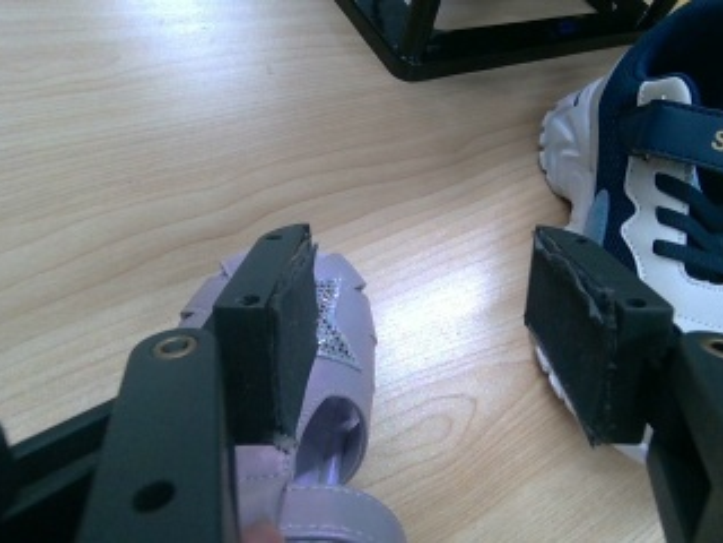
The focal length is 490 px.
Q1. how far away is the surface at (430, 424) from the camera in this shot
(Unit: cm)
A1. around 18.9 cm

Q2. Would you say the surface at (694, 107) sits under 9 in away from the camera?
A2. yes

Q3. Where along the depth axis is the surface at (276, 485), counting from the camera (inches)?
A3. around 3.8 in

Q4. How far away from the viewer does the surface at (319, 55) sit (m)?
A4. around 0.297 m

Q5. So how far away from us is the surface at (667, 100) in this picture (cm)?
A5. around 17.7 cm

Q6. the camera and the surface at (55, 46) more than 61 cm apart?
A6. no

